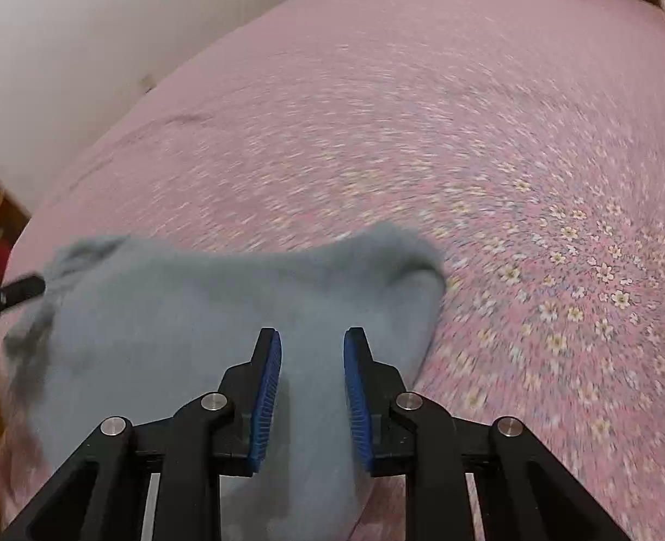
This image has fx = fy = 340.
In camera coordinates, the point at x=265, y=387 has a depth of 89 mm.
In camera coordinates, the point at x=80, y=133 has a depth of 1015 mm.
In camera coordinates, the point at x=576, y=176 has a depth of 160 mm.
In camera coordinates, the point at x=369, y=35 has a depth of 349 mm.
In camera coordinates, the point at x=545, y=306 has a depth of 125 mm.
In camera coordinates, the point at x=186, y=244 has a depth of 199 mm.
